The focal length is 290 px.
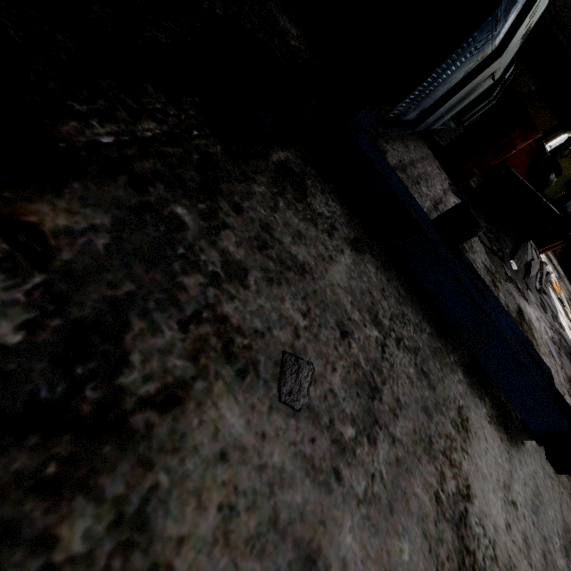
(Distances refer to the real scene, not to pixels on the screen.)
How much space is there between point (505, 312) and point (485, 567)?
4.07 feet

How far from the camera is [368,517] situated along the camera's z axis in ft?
2.71

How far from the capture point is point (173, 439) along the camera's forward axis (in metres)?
0.60

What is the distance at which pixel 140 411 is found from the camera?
23.2 inches

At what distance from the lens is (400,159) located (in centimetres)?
275

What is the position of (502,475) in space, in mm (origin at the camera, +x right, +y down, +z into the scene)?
(1084, 946, 1425)

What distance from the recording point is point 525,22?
3092 mm

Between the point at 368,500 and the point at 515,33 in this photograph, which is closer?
the point at 368,500

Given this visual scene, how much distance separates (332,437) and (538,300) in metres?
5.15

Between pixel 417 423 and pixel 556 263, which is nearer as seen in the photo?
pixel 417 423

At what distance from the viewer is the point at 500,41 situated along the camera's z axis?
3029 millimetres

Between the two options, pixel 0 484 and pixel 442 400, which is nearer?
pixel 0 484

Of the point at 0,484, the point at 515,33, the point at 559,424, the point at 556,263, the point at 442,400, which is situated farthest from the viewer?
the point at 556,263

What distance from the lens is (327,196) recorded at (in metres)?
1.50

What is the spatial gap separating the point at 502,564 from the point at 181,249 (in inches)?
66.7

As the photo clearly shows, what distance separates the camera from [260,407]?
2.50 feet

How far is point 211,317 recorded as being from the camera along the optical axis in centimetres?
78

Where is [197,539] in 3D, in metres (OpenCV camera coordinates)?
(-0.17, 0.50, 0.56)

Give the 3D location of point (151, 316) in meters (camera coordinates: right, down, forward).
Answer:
(-0.32, 0.07, 0.68)

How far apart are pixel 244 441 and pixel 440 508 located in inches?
33.8

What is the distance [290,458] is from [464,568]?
0.83m

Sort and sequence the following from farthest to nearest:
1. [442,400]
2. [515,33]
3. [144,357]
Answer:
[515,33] > [442,400] > [144,357]

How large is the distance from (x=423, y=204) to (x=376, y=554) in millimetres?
2534
